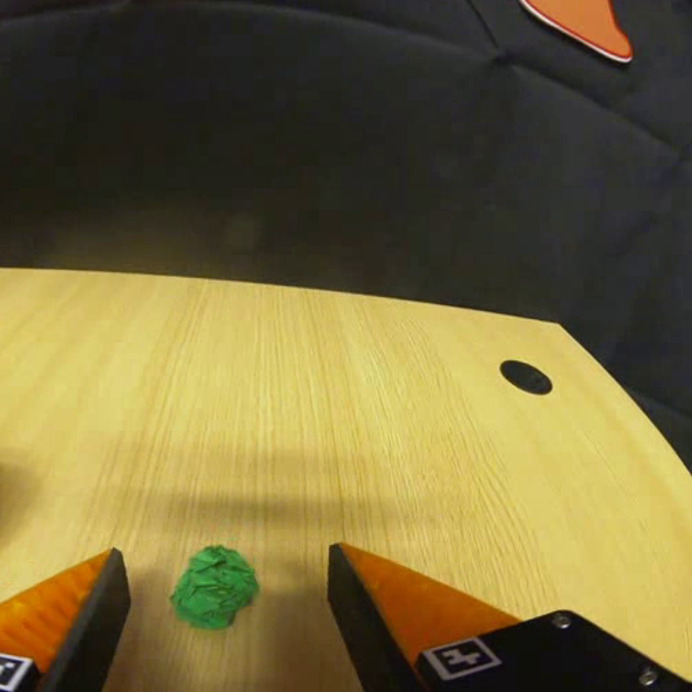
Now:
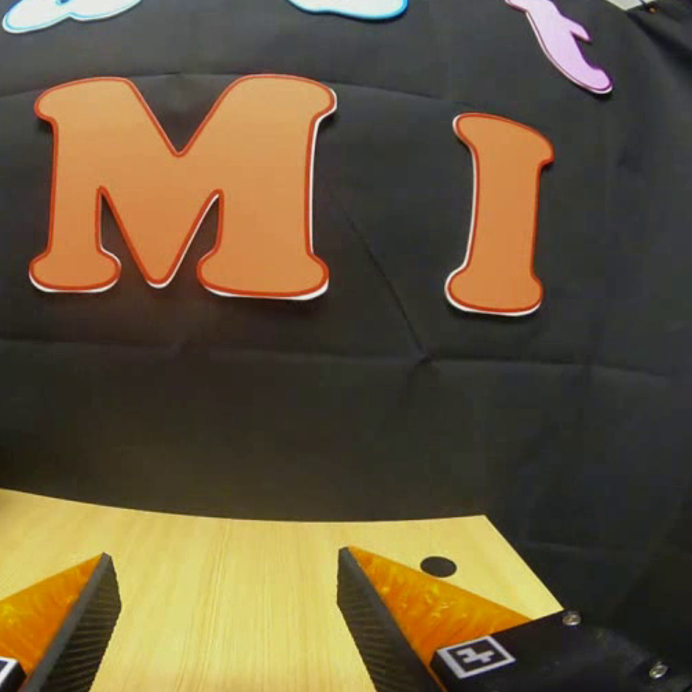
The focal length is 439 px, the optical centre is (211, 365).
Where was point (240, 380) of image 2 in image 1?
[228, 44]
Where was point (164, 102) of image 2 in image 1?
out of view
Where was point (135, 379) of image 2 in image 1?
[72, 56]
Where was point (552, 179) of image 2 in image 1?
out of view
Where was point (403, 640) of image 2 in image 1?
on the gripper
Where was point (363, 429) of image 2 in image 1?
[418, 138]
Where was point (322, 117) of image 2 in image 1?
out of view
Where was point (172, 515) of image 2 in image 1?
[131, 276]
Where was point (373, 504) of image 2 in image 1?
[425, 267]
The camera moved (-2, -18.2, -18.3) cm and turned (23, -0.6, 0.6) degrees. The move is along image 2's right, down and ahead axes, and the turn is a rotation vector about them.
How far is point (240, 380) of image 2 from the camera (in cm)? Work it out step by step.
Match in image 1: (228, 44)
Lens distortion: too large to triangulate
Depth ≈ 52.8 cm
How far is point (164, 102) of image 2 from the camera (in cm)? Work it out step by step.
Match in image 1: out of view, so can't triangulate
Depth ≈ 42.5 cm
